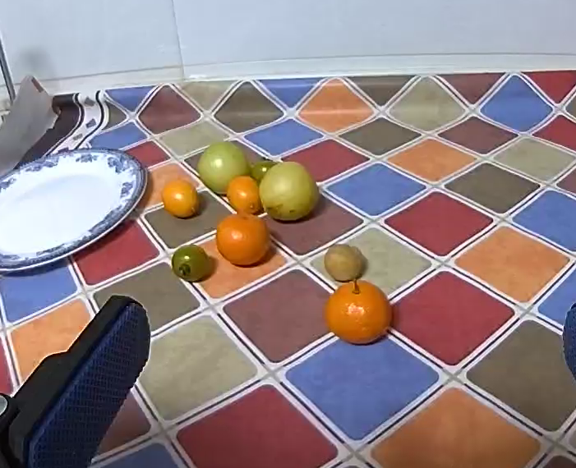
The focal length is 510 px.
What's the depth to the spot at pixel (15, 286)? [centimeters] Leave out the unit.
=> 39
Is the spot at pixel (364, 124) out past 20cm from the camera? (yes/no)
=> Yes.
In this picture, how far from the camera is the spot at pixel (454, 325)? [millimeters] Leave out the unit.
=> 320
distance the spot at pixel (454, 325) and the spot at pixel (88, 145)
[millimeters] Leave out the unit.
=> 490
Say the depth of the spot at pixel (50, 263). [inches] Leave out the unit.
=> 16
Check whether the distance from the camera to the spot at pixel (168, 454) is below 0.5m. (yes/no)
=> Yes.
